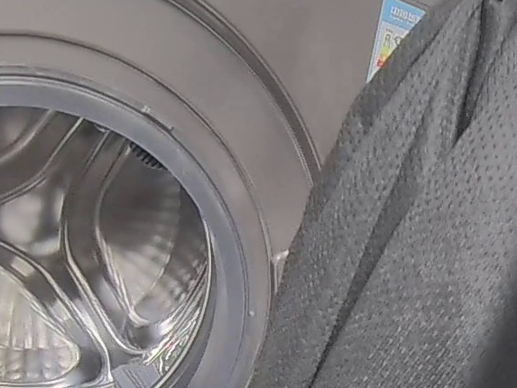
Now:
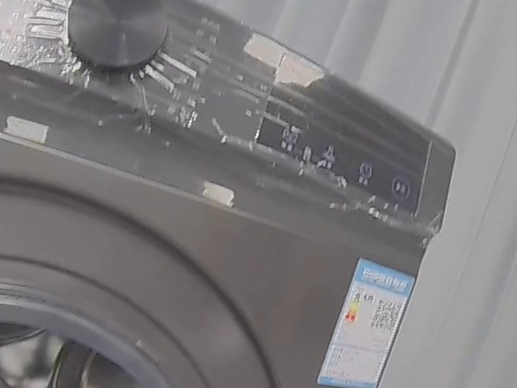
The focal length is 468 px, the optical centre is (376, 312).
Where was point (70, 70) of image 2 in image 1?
out of view
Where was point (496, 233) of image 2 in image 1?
hidden
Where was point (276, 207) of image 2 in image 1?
out of view
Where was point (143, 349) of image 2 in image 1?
[153, 115]
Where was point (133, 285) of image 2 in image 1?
[130, 40]
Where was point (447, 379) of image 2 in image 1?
hidden
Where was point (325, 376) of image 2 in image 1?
hidden
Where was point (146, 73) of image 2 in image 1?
out of view
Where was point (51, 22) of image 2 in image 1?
out of view
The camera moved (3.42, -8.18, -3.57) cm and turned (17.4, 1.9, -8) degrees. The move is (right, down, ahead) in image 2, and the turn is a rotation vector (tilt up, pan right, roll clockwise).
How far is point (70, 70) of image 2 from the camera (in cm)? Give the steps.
In image 1: out of view, so can't triangulate
Depth ≈ 22.2 cm
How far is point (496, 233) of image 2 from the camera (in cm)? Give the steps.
In image 1: hidden, so can't triangulate
Depth ≈ 106.7 cm
